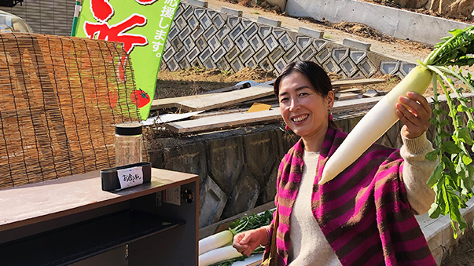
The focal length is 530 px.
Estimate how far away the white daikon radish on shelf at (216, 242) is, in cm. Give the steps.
Edge pixels: (198, 248), (233, 235)
True size ≈ 24.6 cm
Size in the image = sqrt((233 - 198)^2 + (248 - 235)^2) = 37 px
Depth = focal length * true size / size in the image = 530 * 24.6 / 37 = 352.4 cm
